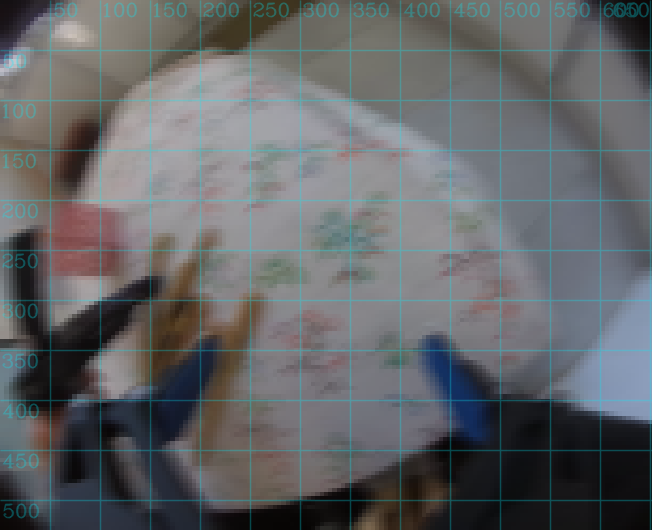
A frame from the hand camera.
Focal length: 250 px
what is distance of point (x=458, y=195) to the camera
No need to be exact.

142 millimetres.

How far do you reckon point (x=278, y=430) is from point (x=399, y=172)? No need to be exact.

199 millimetres.

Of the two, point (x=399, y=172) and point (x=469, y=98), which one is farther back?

Point (x=469, y=98).

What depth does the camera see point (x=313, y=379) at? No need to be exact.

151 millimetres.

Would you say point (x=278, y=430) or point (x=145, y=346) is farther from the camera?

Point (x=145, y=346).

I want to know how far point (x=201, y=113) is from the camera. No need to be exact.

204 millimetres.

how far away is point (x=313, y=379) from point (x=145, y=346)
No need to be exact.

200 millimetres.

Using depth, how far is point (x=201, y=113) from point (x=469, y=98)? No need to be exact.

468 millimetres.

